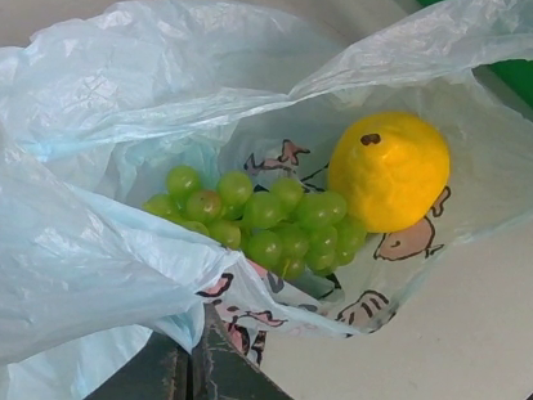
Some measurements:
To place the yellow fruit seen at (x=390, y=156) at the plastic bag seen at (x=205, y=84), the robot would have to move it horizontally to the left in the image.
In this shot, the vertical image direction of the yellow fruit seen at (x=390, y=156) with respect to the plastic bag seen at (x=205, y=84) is down.
